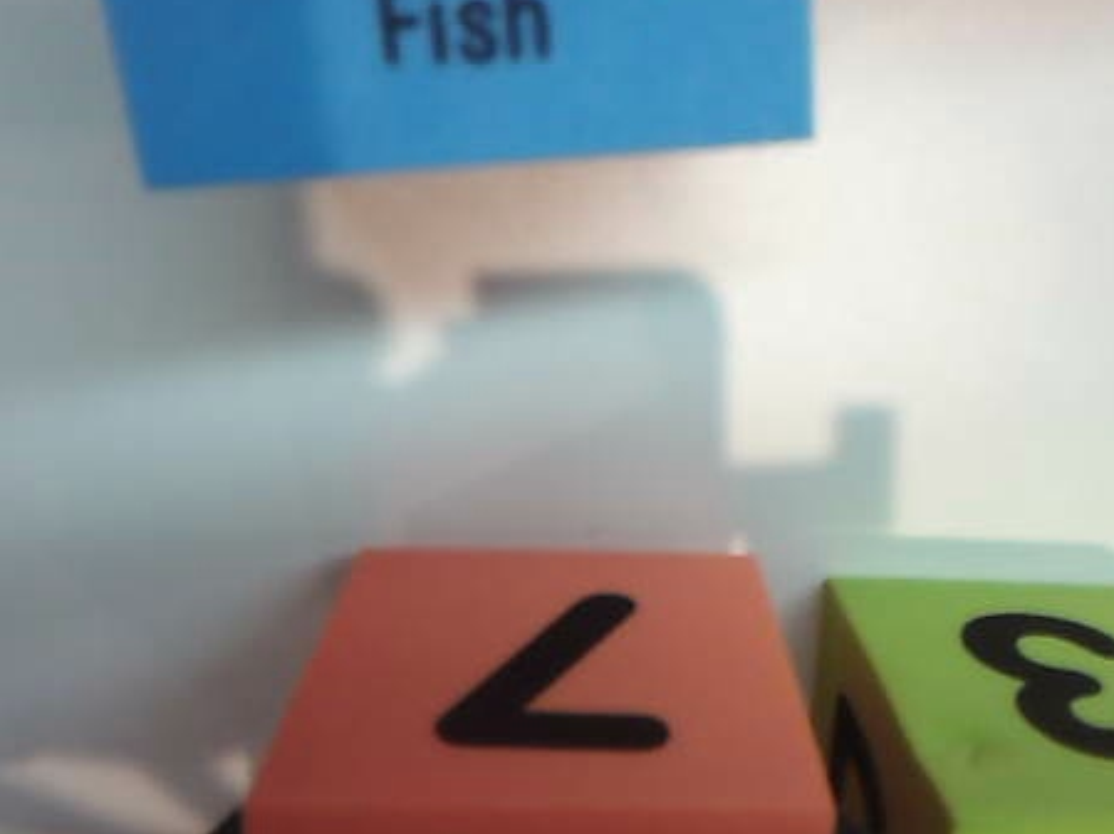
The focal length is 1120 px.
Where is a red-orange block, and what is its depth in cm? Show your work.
Pixel: (543, 778)
Edges: (261, 773), (820, 773)
Size in the image = 820 - 261 = 559 px
Real size: about 4.6 cm
Distance = focal length * real size / size in the image = 1120 * 4.6 / 559 = 9.2 cm
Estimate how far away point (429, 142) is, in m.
0.083
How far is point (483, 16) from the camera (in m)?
0.080
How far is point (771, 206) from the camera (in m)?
0.137
